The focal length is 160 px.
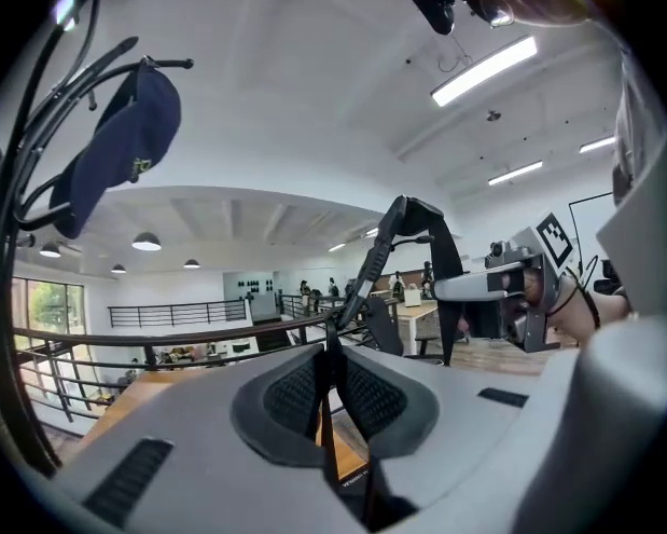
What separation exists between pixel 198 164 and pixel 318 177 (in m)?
1.177

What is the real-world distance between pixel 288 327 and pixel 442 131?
3.562 m

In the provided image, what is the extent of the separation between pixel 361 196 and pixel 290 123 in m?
1.300

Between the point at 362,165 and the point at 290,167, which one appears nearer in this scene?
the point at 290,167

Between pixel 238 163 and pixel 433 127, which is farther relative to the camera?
pixel 433 127

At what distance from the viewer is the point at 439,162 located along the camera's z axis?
2732 millimetres

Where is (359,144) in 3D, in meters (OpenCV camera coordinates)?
(0.410, -1.915, 2.157)

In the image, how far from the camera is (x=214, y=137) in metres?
1.097

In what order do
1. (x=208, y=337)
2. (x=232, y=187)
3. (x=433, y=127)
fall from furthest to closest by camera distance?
(x=433, y=127) > (x=232, y=187) > (x=208, y=337)

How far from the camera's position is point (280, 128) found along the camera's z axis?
1.494 metres

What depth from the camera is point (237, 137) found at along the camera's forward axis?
121.9cm

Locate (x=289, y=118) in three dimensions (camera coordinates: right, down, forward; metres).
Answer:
(-0.547, -1.876, 1.571)

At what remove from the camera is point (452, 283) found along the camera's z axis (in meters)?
0.163

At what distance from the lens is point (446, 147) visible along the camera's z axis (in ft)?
7.560

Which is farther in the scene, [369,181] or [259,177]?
[369,181]

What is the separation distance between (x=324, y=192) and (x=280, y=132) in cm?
92.0

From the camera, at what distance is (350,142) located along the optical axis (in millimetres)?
2057

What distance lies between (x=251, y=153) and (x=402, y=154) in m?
2.586

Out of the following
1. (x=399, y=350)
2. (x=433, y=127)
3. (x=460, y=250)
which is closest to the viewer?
(x=399, y=350)

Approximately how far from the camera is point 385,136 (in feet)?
7.436

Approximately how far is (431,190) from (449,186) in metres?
0.914

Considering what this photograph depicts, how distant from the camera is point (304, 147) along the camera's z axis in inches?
63.80

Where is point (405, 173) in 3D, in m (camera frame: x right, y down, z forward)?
(1.384, -1.788, 2.704)
